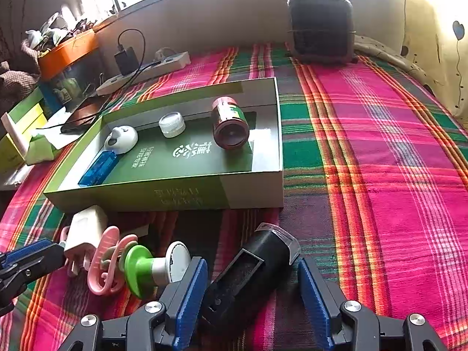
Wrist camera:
the green box tray located at (178, 194) distance from the plaid cloth located at (400, 179): 17.2 centimeters
the black cylinder grip opening: 2.5 centimeters
the black heater distance from viewpoint: 27.8 centimeters
the green box tray vs the green-and-white knob nearer: The green-and-white knob
deeper of the black cylinder and the plaid cloth: The plaid cloth
